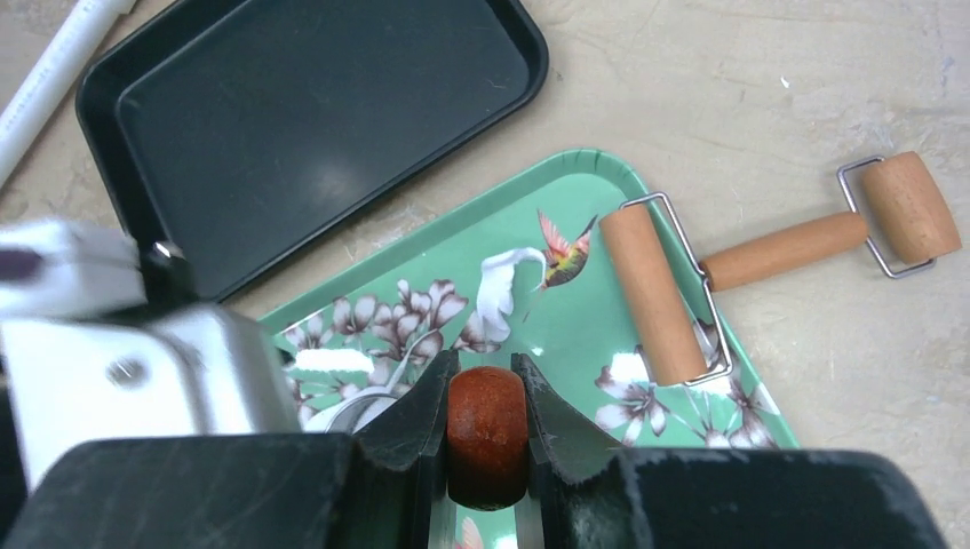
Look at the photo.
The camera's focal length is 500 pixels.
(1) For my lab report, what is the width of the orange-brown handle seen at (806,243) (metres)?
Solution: 0.022
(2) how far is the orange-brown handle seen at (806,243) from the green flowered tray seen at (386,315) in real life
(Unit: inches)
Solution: 10.6
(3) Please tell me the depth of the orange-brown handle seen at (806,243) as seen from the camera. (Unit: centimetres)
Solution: 28.3
